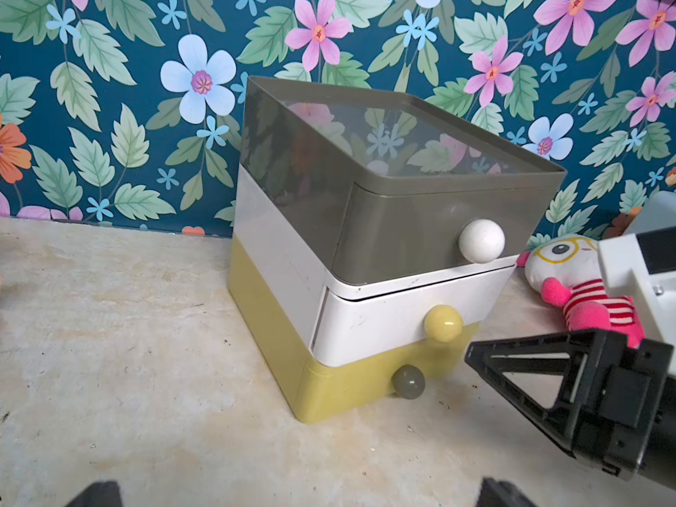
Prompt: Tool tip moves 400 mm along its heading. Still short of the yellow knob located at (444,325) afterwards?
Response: No

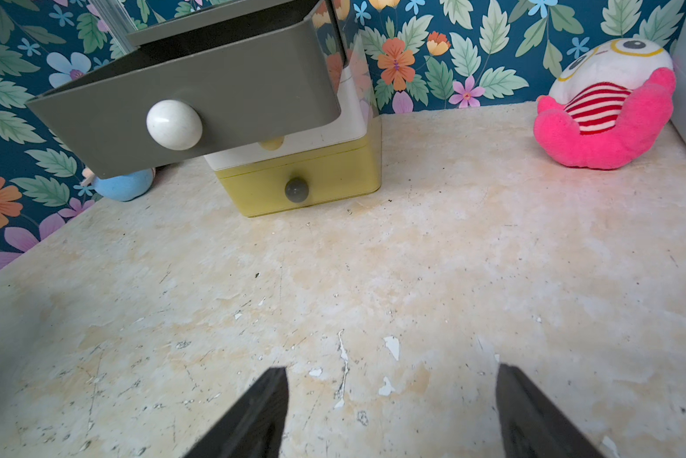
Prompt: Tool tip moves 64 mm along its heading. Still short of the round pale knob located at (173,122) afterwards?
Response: Yes

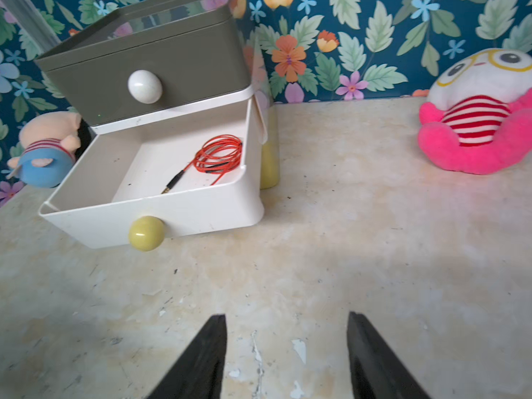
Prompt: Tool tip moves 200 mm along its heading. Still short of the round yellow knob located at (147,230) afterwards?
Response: No

